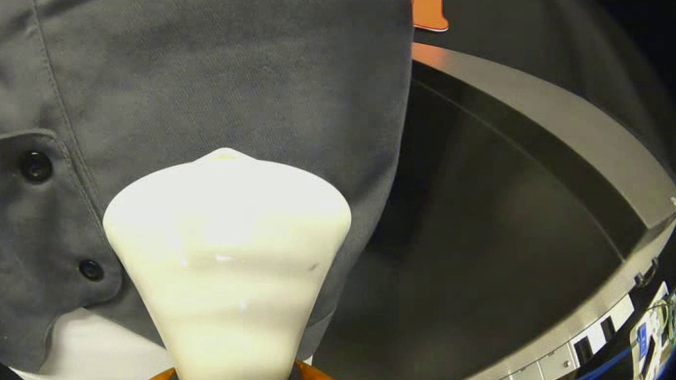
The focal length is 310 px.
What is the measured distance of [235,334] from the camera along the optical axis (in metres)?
0.105

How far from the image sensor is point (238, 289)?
11.2 cm

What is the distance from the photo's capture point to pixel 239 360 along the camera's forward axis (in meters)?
0.101

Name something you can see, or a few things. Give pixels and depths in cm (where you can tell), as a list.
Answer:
- button placket [32, 171]
- cream garment steamer [227, 268]: 11.3 cm
- grey buttoned shirt [188, 44]

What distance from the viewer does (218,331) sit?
104 mm

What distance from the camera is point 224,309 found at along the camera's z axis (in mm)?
108
